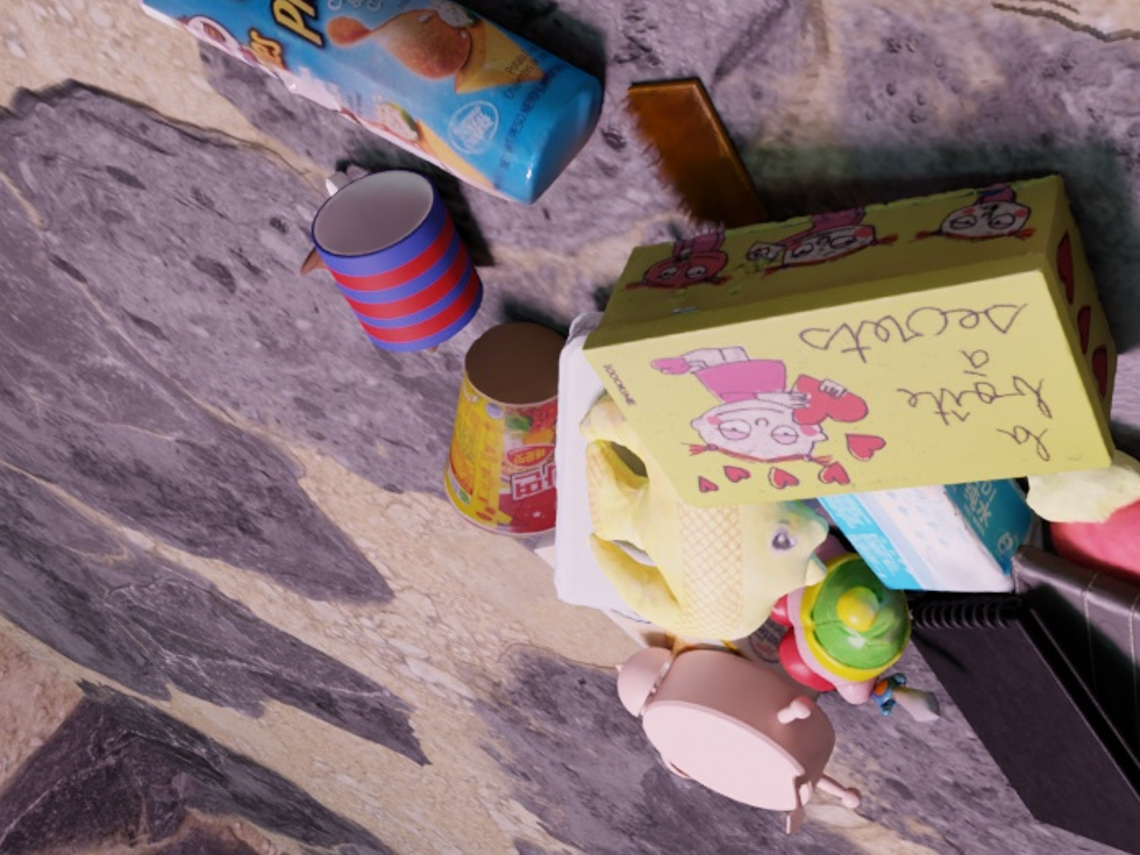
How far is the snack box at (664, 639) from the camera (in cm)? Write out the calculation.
Opposite edges: (532, 552), (835, 543)
Actual size ~ 21.5 cm
Size in pixels = sqrt((835 - 532)**2 + (552 - 543)**2) = 303 px
Focal length ~ 1510 px
Distance from the camera = focal length * actual size / size in pixels = 1510 * 21.5 / 303 = 107.1 cm
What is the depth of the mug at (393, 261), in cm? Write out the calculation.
Opposite edges: (334, 190), (465, 327)
Actual size ~ 11.2 cm
Size in pixels = sqrt((465 - 334)**2 + (327 - 190)**2) = 190 px
Distance from the camera = focal length * actual size / size in pixels = 1510 * 11.2 / 190 = 89.0 cm
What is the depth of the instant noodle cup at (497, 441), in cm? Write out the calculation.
Opposite edges: (507, 322), (498, 533)
Actual size ~ 13.3 cm
Size in pixels = sqrt((507 - 498)**2 + (533 - 322)**2) = 211 px
Distance from the camera = focal length * actual size / size in pixels = 1510 * 13.3 / 211 = 95.2 cm
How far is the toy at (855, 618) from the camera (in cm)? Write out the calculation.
Opposite edges: (786, 595), (938, 719)
Actual size ~ 12.0 cm
Size in pixels = sqrt((938 - 786)**2 + (719 - 595)**2) = 196 px
Distance from the camera = focal length * actual size / size in pixels = 1510 * 12.0 / 196 = 92.4 cm
